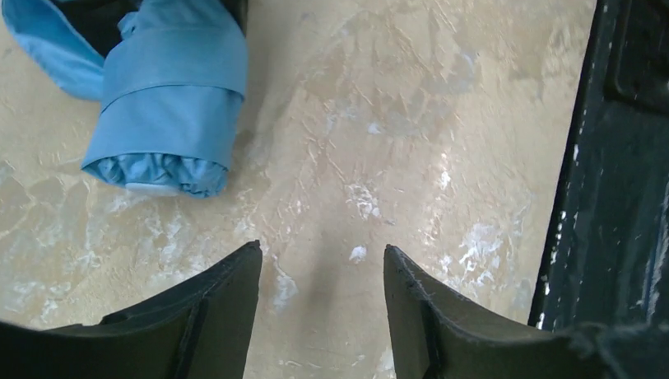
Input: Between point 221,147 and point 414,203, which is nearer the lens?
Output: point 221,147
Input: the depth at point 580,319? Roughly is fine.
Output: 20cm
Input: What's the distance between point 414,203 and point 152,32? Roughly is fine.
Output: 16cm
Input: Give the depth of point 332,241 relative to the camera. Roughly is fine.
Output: 20cm
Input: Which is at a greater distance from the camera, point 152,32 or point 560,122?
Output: point 560,122
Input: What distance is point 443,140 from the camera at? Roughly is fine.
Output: 22cm
